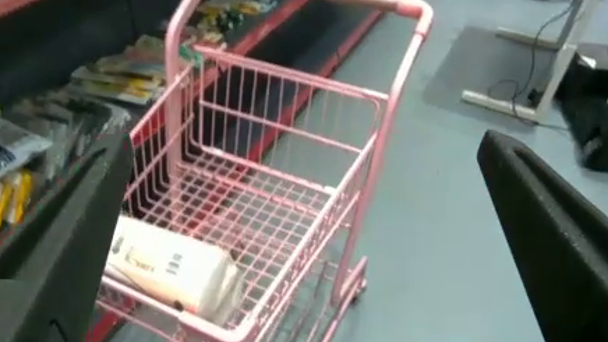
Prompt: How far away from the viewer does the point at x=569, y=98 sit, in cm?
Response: 194.4 cm

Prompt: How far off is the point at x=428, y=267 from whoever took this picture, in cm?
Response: 139.4 cm

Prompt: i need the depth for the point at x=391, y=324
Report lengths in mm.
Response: 1254 mm

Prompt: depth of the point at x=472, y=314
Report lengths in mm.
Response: 1306 mm

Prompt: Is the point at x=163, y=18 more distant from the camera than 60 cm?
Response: yes

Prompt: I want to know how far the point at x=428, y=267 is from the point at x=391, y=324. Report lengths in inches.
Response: 9.1 in

